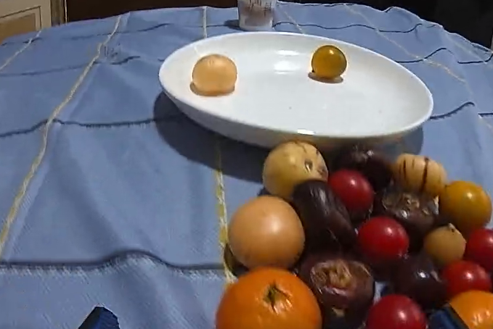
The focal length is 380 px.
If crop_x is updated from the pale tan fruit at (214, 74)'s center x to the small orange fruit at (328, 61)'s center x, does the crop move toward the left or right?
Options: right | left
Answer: right
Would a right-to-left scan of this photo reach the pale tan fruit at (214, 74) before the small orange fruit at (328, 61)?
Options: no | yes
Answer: no
